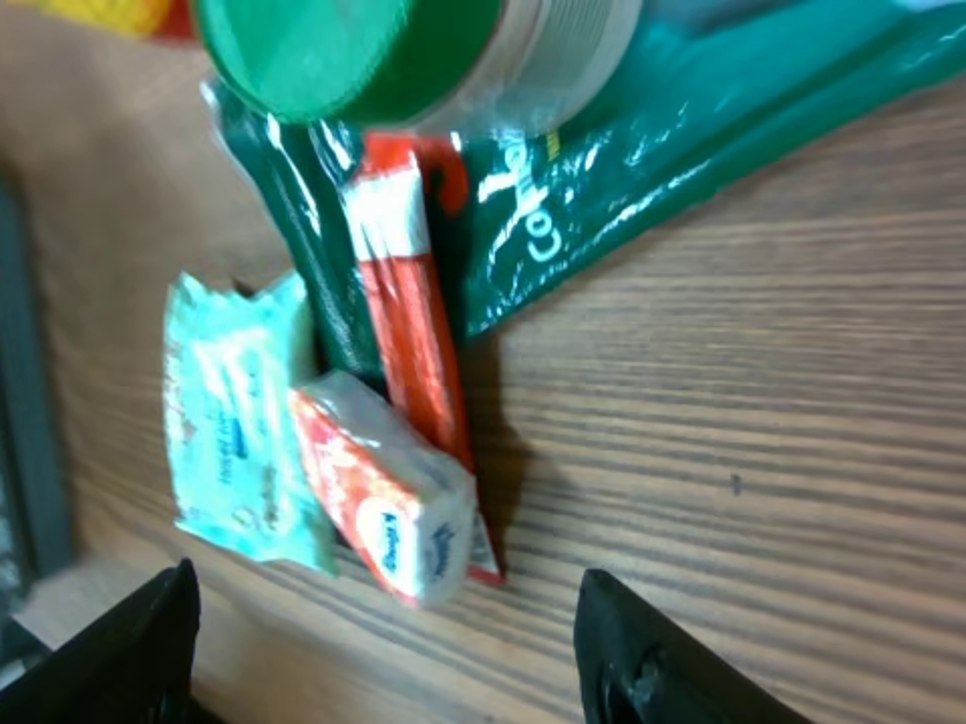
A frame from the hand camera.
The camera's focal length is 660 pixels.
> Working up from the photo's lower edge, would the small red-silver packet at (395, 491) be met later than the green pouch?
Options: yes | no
no
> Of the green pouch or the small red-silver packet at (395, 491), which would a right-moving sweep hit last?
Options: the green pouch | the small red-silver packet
the green pouch
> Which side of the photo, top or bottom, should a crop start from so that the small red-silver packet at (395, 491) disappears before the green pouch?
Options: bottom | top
bottom
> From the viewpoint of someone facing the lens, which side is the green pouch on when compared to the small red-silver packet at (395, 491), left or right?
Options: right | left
left
